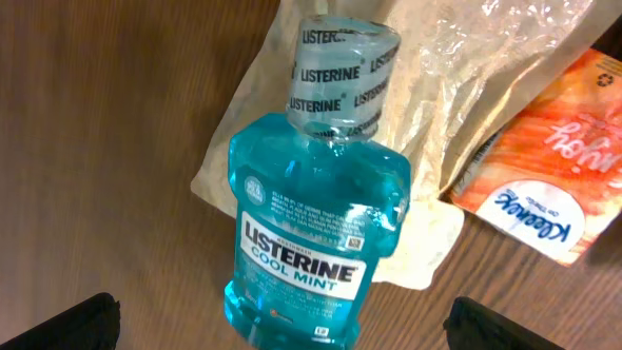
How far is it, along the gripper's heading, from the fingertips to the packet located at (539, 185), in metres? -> 0.054 m
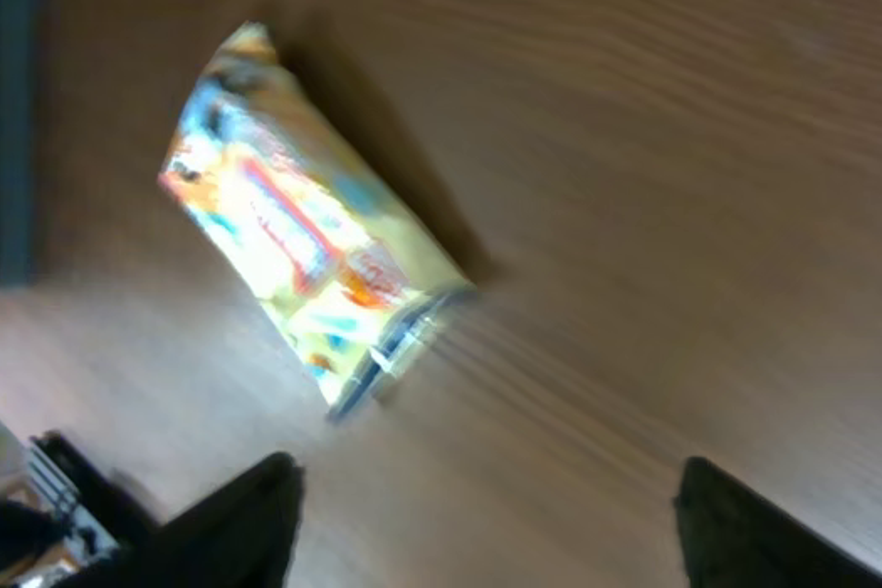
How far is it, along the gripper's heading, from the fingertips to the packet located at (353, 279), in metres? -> 0.197 m
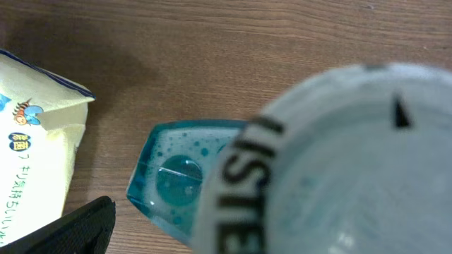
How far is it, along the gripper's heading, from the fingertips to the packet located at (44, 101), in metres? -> 0.067 m
